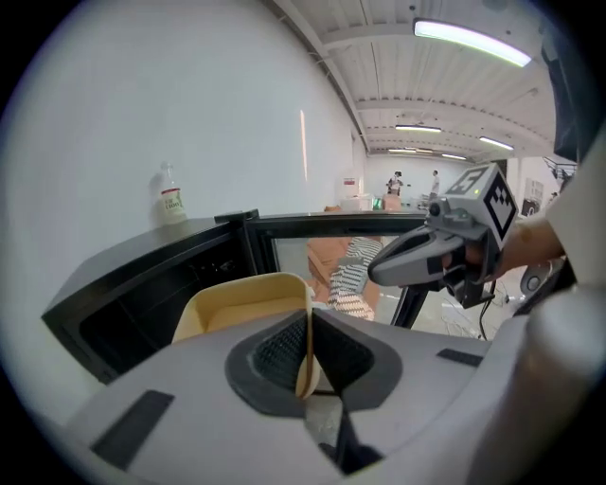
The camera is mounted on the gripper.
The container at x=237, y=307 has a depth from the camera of 15 centimeters.
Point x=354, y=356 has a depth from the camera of 6 centimeters.
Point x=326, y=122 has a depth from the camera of 148 centimeters.
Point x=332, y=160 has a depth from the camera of 180 centimeters.
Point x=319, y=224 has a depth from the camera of 24 centimeters.
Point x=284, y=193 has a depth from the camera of 98 centimeters.
